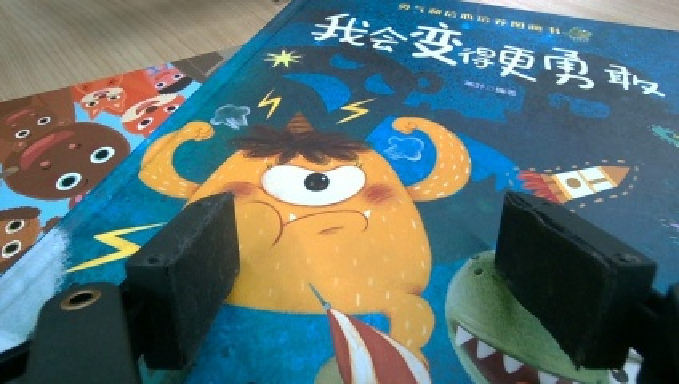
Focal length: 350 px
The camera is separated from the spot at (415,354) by 3 inches.
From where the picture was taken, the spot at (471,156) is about 5 inches away.
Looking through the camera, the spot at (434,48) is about 7 inches away.
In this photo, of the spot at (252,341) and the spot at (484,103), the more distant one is the spot at (484,103).
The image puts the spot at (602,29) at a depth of 8 inches.
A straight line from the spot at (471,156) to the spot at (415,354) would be 3 inches long.
